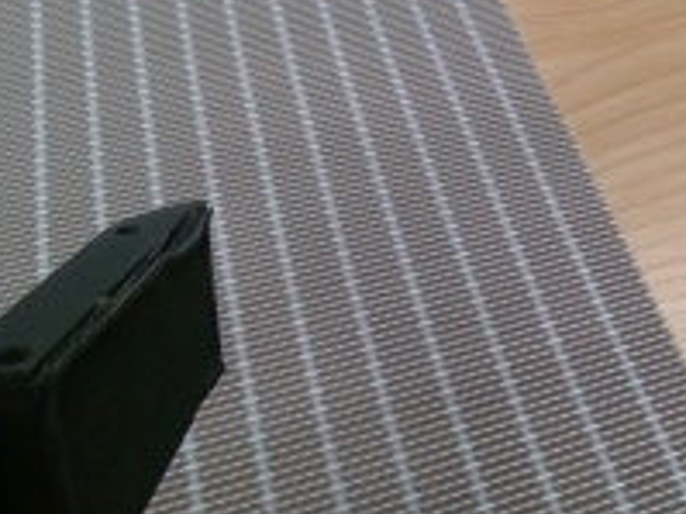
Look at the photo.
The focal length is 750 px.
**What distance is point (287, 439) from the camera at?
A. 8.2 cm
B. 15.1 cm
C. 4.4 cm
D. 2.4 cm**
B

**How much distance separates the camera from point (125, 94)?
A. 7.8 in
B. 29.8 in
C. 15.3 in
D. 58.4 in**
A

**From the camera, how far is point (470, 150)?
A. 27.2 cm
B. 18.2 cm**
B

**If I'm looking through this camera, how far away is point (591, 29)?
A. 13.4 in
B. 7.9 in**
B

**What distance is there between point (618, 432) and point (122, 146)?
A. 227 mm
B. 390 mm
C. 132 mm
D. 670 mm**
C

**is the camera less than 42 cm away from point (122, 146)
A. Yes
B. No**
A

